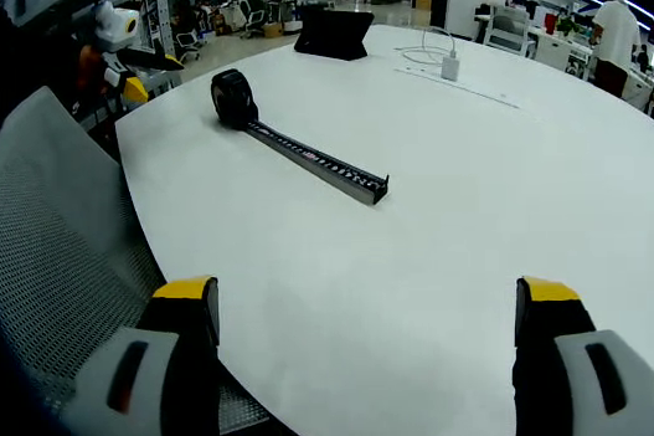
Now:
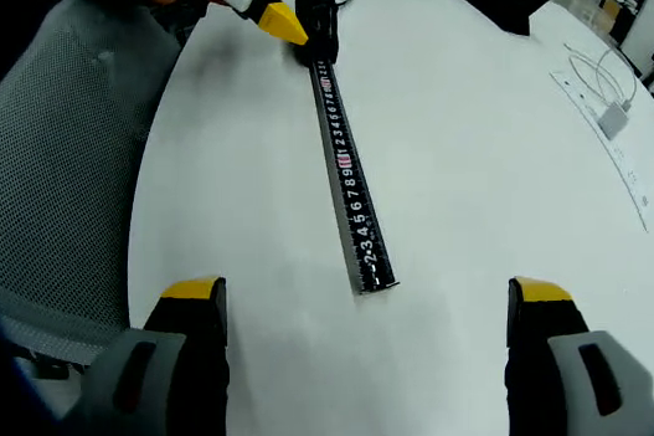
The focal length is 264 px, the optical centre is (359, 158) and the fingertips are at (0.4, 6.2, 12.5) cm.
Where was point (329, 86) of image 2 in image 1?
[268, 132]
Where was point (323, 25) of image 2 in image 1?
[244, 94]
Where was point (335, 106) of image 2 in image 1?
[285, 140]
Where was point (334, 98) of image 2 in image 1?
[280, 137]
